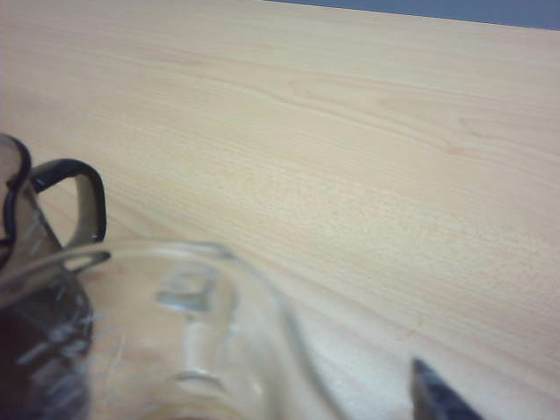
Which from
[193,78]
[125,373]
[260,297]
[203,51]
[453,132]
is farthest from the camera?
[203,51]

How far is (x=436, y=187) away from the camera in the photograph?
0.18 meters

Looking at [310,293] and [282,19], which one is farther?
[282,19]

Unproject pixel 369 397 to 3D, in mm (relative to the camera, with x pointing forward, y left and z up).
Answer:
(114, -25, -53)

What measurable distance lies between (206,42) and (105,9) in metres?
0.19

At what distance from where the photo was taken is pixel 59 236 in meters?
0.17

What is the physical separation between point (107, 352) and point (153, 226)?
6.2 cm

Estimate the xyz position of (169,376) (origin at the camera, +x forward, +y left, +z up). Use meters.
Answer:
(0.118, 0.032, -0.048)

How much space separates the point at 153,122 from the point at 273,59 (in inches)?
4.74

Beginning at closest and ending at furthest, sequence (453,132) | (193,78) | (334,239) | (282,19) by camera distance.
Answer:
(334,239), (453,132), (193,78), (282,19)

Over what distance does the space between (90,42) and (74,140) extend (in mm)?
190

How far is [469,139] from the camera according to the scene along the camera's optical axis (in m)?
0.21

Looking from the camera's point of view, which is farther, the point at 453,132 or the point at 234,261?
the point at 453,132

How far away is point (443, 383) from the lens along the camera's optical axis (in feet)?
0.38

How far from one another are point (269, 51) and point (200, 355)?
0.909ft

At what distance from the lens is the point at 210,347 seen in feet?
0.41

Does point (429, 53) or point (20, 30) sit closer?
point (429, 53)

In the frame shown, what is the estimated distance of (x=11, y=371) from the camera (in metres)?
0.10

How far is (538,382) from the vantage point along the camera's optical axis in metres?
0.11

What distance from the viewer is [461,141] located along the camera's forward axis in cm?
21.4

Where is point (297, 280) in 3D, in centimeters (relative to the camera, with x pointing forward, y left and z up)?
(14.8, -0.7, -2.6)

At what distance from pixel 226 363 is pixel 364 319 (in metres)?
0.05

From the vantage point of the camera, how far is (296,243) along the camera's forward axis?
162 millimetres
